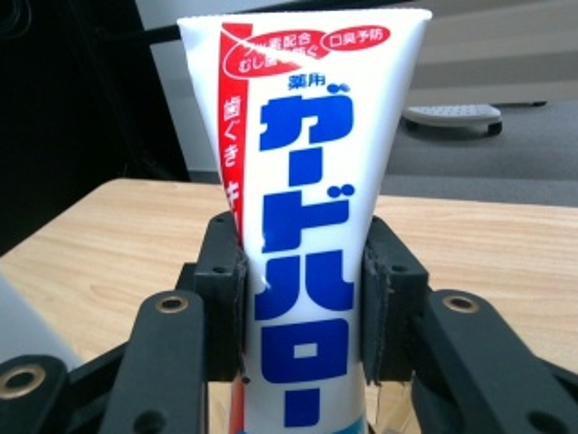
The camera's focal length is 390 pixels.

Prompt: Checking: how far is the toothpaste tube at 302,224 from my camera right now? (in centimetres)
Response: approx. 8.1 centimeters

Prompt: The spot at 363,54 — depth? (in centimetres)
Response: approx. 7.9 centimeters

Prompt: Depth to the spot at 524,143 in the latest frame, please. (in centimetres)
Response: approx. 150.9 centimeters

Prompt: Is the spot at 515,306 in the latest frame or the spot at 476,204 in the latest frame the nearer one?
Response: the spot at 515,306 in the latest frame

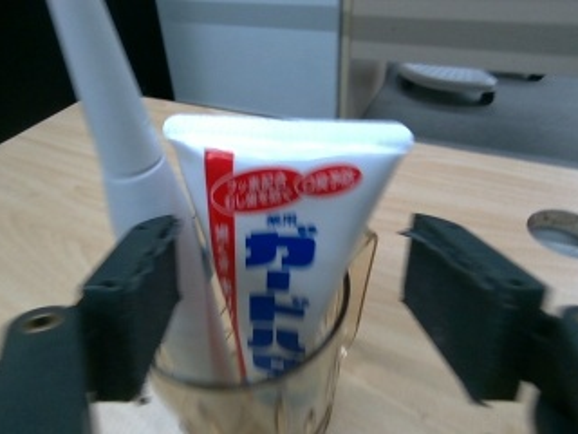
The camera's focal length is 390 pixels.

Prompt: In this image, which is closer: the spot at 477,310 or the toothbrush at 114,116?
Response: the spot at 477,310

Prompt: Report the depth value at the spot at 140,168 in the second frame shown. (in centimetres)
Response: approx. 10.5 centimeters

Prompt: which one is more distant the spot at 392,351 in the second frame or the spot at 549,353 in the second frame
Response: the spot at 392,351 in the second frame

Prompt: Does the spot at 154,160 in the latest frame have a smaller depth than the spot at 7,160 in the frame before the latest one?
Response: yes

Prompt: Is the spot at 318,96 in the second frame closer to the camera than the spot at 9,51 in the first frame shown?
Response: no

